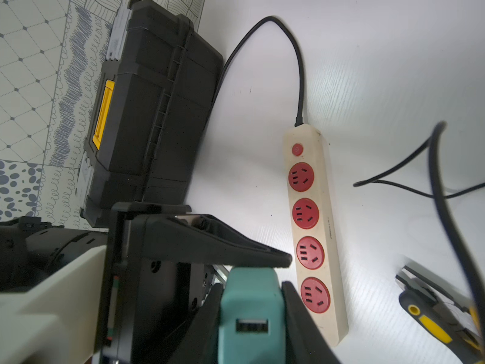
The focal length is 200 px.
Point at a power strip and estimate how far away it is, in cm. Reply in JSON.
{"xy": [310, 206], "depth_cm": 26.0}
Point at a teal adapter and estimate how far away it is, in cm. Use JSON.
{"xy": [252, 325], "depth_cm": 7.7}
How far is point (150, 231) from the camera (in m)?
0.117
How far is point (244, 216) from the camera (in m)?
0.381
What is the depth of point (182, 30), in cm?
37.2
